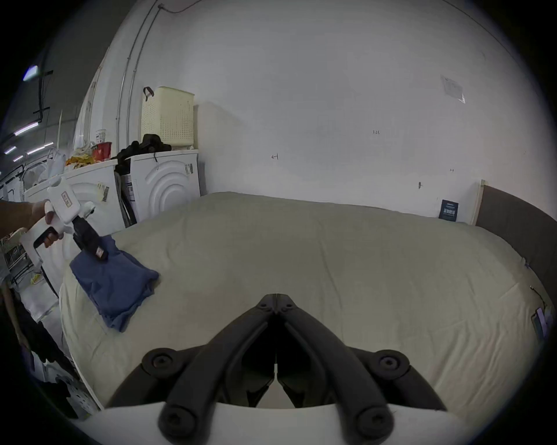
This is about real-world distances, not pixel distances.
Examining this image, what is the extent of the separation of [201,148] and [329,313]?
4.714 feet

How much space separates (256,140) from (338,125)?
0.555 metres

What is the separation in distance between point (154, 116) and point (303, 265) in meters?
1.254

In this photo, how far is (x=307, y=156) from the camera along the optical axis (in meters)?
0.981

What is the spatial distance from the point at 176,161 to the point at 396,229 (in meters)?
1.289

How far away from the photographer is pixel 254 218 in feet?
2.224

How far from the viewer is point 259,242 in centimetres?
47.6

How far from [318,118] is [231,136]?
0.635 m

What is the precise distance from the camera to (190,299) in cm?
26.2

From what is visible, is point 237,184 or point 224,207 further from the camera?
point 237,184

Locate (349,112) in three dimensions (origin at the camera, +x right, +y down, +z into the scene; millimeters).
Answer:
(432, -673, 794)

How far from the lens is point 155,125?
0.758 metres

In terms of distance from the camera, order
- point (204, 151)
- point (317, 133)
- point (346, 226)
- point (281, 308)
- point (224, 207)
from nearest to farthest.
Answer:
point (281, 308) → point (346, 226) → point (224, 207) → point (317, 133) → point (204, 151)

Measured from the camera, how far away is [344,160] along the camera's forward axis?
0.916 metres

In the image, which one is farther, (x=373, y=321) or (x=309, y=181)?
(x=309, y=181)

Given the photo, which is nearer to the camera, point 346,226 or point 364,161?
point 346,226

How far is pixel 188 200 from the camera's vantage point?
108.3cm

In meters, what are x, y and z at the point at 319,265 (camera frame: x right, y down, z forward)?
(0.097, 0.101, 0.372)

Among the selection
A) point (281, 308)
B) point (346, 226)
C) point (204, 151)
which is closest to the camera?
point (281, 308)

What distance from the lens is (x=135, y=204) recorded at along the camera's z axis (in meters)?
0.682

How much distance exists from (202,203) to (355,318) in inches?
36.50

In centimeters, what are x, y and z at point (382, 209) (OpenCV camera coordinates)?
(62.8, -7.9, 86.4)

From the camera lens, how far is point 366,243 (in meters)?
0.468
